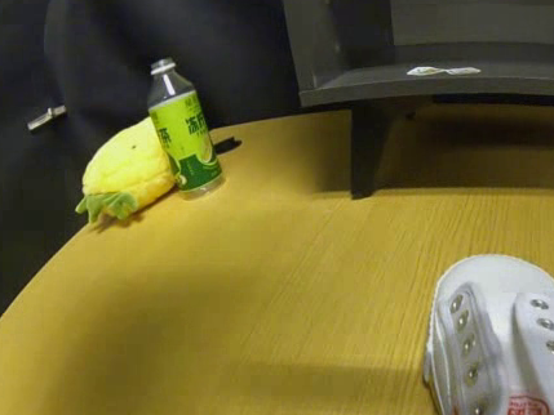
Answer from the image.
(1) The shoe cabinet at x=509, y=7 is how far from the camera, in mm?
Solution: 465 mm
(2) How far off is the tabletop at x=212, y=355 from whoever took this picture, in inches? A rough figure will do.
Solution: 11 in
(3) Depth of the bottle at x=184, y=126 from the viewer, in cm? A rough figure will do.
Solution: 50 cm
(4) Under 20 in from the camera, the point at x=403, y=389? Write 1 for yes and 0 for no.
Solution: 1
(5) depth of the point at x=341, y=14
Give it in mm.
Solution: 388 mm
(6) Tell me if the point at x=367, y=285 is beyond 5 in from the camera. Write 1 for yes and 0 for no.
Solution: 1
